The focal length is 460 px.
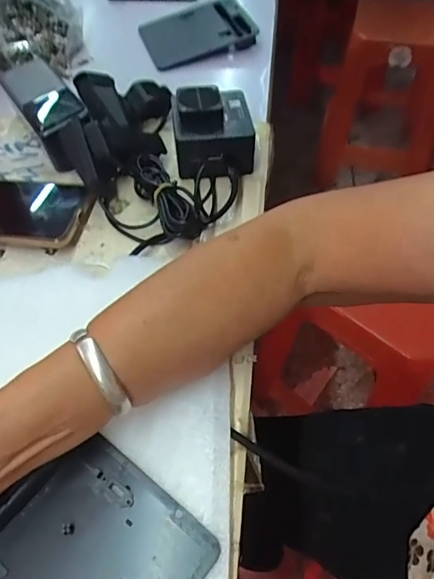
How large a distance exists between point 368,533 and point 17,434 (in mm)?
395

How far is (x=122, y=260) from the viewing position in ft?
1.171

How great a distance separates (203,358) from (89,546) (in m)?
0.120

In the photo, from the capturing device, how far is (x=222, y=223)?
409 millimetres

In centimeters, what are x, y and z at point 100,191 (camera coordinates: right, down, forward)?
(-10.3, -8.6, 40.7)

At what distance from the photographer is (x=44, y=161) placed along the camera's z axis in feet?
1.550

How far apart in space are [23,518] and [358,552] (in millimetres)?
359

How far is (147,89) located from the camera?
1.602 ft

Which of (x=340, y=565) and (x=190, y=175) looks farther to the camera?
(x=340, y=565)

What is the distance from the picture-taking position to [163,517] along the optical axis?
261 millimetres

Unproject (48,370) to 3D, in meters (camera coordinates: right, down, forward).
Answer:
(-0.087, 0.042, 0.240)

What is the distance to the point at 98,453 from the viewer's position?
28.4 cm

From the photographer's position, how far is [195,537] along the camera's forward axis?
253mm

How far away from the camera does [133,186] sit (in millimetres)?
427

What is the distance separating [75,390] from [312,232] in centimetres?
15.7

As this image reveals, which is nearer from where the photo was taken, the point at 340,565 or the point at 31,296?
the point at 31,296

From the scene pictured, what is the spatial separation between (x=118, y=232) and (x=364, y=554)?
403 millimetres

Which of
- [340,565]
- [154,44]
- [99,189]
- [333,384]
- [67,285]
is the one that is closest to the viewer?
[67,285]

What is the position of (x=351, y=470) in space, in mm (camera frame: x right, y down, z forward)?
(140, 189, 483)

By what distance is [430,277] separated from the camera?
0.748ft

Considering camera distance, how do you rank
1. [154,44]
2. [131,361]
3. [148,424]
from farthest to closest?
1. [154,44]
2. [148,424]
3. [131,361]

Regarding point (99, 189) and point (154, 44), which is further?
point (154, 44)
